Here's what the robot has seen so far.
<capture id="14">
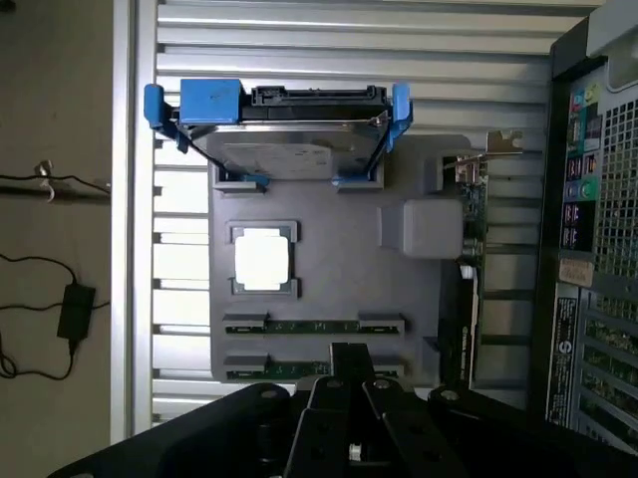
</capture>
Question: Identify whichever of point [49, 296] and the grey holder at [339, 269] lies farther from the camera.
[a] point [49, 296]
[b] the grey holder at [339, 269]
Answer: a

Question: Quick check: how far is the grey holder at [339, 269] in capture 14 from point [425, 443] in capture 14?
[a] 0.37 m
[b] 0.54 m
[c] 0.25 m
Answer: c

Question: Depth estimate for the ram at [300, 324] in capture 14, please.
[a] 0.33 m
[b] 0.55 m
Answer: a

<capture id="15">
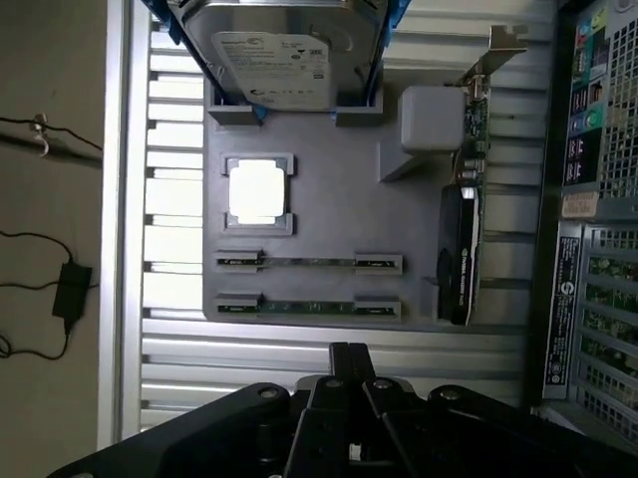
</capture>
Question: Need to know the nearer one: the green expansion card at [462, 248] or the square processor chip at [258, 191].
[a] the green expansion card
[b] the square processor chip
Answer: a

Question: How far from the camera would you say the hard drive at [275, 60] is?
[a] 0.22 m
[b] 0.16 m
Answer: a

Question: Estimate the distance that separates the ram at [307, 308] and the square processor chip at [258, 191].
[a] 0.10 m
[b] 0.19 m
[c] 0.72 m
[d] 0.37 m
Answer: a

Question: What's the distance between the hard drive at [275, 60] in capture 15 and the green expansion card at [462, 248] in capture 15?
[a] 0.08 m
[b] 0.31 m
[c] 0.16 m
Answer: c

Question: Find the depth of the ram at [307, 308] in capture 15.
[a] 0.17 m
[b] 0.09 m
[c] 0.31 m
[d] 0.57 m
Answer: c

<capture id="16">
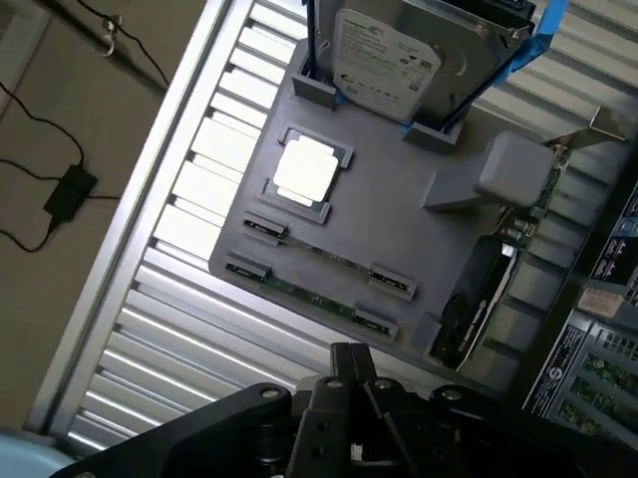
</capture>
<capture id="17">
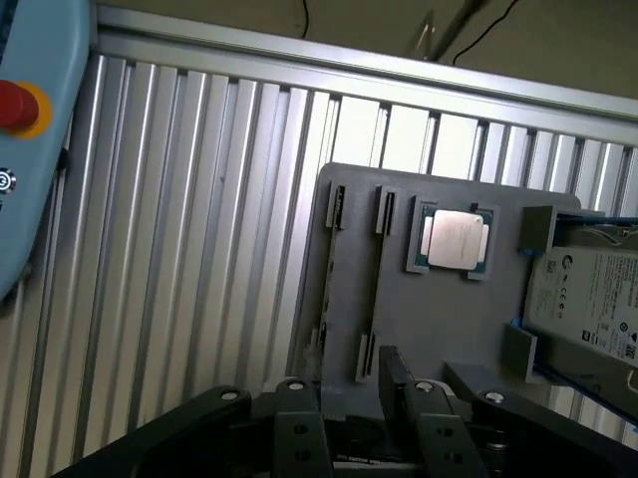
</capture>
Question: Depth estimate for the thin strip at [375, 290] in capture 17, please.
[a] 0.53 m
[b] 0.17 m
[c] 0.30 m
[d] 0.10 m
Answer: c

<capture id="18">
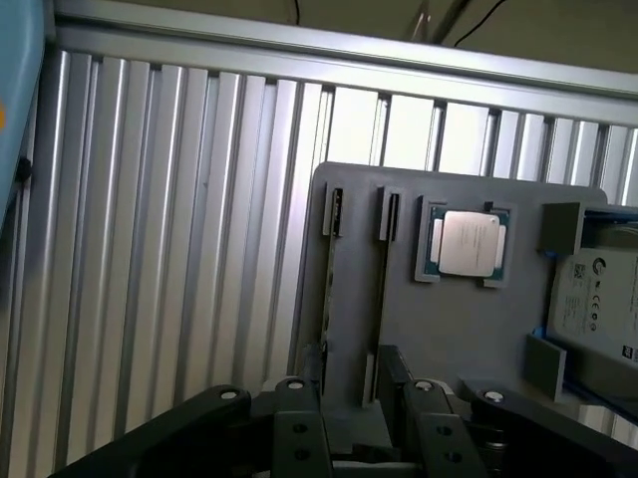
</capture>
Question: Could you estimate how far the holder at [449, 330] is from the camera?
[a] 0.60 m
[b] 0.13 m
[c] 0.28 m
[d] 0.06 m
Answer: c

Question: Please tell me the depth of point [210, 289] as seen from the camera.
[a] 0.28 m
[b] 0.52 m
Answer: a

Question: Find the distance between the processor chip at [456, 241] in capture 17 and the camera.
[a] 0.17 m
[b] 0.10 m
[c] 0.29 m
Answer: c

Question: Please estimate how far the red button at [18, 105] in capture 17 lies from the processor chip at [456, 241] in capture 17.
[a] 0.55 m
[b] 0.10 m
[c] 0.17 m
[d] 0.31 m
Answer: d

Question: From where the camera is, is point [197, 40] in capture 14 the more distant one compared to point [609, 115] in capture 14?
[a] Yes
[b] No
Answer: a

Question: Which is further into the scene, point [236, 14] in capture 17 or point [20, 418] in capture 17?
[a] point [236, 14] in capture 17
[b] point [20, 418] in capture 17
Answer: a

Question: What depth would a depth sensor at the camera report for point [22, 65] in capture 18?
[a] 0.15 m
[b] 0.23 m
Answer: b

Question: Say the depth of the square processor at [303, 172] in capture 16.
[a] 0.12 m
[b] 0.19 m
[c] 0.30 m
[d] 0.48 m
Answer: c

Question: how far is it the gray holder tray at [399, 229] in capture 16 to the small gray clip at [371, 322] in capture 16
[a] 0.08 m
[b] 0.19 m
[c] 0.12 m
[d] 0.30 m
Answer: a

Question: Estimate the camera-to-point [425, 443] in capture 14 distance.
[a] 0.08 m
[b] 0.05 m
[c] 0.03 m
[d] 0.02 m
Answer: a

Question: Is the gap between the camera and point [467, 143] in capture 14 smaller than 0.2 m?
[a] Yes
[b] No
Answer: b

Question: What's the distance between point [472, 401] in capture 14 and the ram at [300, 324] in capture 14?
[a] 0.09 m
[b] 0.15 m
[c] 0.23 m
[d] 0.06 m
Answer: c

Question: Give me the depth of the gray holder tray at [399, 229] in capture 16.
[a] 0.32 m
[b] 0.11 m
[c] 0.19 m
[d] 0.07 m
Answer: a

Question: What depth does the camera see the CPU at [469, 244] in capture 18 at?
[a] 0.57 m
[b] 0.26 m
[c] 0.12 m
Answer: b

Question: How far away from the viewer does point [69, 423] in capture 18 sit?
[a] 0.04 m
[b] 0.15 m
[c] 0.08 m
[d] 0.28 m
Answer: d

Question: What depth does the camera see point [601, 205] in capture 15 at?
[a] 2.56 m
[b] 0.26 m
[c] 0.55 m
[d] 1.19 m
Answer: b

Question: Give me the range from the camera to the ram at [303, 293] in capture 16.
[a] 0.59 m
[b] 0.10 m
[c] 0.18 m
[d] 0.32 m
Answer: d

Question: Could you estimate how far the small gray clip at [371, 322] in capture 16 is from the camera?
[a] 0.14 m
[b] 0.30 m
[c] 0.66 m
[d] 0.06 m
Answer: b

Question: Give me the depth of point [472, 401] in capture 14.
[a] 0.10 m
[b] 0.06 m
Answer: a

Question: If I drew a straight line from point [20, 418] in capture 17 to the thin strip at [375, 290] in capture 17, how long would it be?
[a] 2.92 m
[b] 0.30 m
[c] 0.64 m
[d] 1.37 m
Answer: b

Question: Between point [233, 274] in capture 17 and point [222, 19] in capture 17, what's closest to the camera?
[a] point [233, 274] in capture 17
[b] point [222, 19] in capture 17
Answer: a

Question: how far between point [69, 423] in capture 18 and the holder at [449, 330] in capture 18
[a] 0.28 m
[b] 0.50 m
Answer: a

